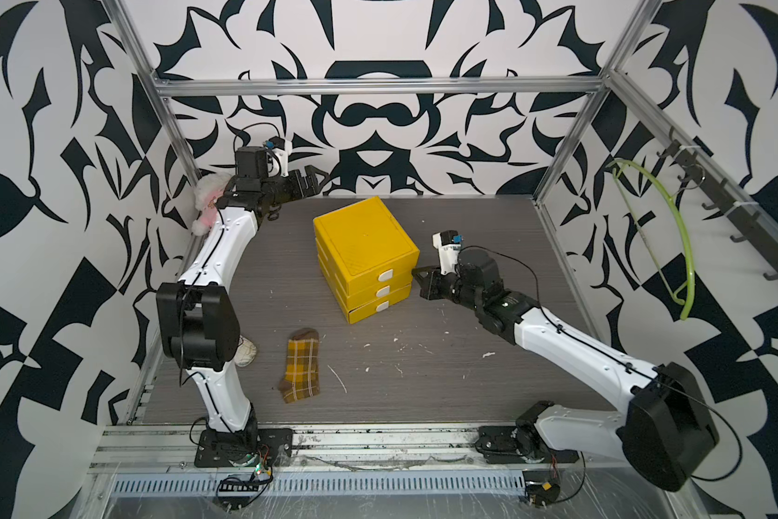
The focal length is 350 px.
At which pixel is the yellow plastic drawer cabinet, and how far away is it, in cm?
(367, 261), 80.1 cm
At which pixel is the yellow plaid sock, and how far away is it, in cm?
(302, 380), 83.2 cm
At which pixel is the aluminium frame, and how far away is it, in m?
(608, 84), 0.905 m
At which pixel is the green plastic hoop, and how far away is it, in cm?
(626, 163), 84.1 cm
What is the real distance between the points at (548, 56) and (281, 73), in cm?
69.7
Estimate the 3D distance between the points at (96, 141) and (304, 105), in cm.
50.8
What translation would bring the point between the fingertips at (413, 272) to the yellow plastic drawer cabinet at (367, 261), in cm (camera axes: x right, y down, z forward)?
-10.8, -2.6, -2.8
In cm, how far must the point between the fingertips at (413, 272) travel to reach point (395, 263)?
5.9
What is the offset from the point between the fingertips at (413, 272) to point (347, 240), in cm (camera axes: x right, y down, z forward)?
-15.6, -7.4, 0.8
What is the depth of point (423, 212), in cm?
125.6
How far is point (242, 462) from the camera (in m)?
0.716
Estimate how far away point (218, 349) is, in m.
0.500
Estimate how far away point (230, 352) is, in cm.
52.9
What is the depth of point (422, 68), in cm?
92.8
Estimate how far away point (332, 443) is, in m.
0.768
